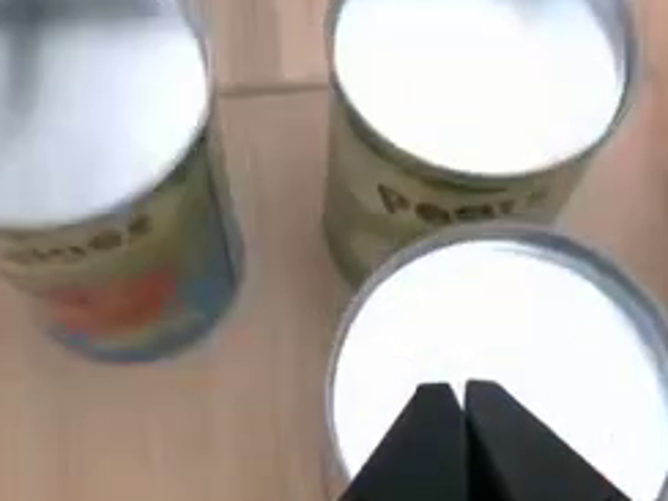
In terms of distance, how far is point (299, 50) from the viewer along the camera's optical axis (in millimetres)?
363

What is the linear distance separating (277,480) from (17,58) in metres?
0.163

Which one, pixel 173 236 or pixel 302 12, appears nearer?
pixel 173 236

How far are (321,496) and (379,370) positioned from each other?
0.465ft

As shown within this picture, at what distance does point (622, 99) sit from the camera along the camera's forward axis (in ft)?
0.640

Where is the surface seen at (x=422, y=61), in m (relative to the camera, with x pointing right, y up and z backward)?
(0.020, 0.041, -0.196)

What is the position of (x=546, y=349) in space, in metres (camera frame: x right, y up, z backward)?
(0.040, -0.019, -0.167)

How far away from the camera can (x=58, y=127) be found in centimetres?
18.9

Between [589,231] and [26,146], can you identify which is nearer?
[26,146]

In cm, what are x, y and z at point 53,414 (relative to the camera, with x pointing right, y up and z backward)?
(-9.5, -5.6, -30.4)

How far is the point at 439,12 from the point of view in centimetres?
20.2

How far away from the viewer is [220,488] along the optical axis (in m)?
0.295

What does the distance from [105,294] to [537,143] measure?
0.107 m

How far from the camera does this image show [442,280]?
17.5 centimetres

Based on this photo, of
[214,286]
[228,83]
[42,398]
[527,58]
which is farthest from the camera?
[228,83]

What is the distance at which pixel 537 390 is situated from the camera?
0.536 feet

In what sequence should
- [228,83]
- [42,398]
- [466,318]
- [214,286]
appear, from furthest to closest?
1. [228,83]
2. [42,398]
3. [214,286]
4. [466,318]

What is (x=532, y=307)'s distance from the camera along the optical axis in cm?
17.1

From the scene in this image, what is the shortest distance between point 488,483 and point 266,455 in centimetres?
22.7

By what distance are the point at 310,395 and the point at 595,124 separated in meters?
0.154

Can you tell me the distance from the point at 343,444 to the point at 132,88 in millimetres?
89

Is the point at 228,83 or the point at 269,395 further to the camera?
the point at 228,83

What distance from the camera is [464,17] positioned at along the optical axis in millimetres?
201
